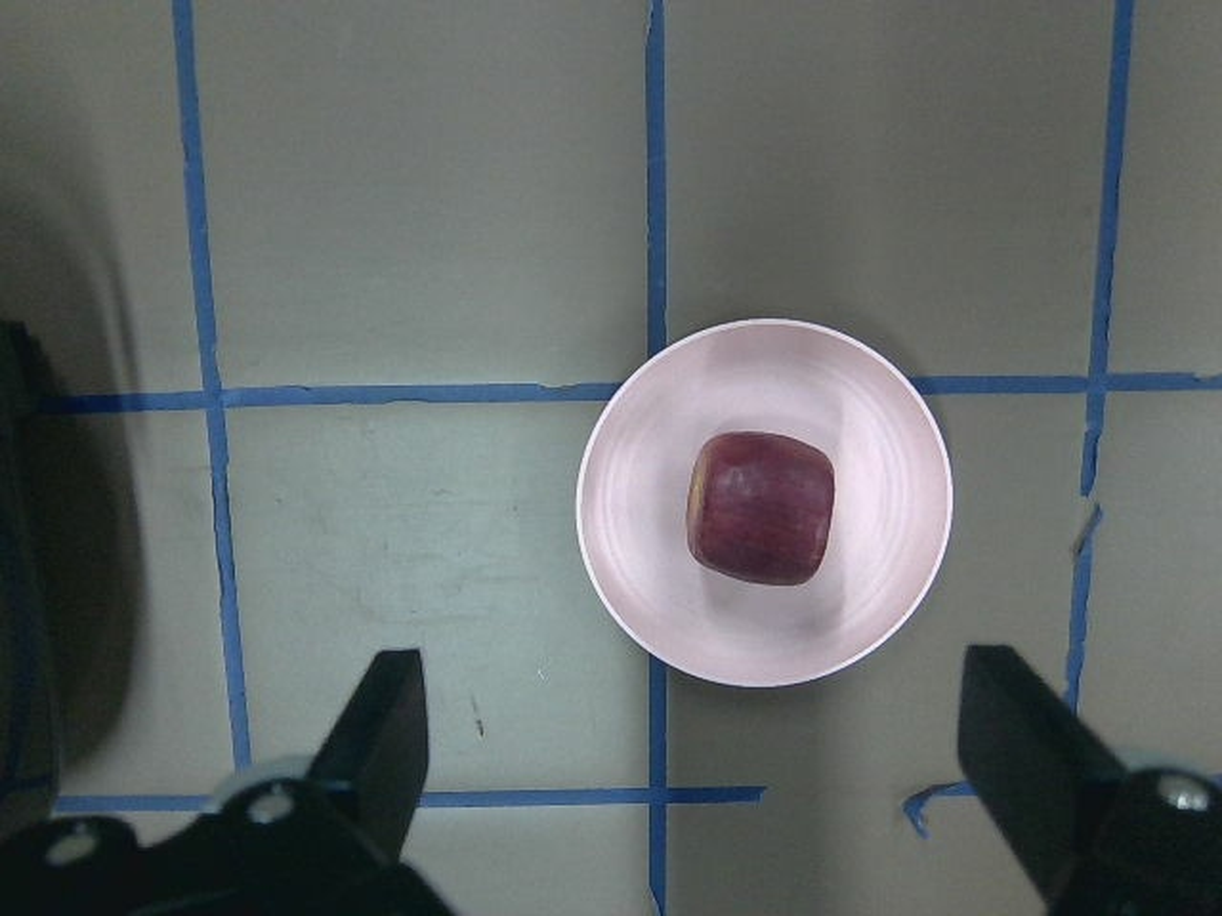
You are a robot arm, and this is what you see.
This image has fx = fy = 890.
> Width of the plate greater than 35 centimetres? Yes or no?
No
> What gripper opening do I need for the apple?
6.9 centimetres
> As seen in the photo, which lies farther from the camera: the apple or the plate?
The plate
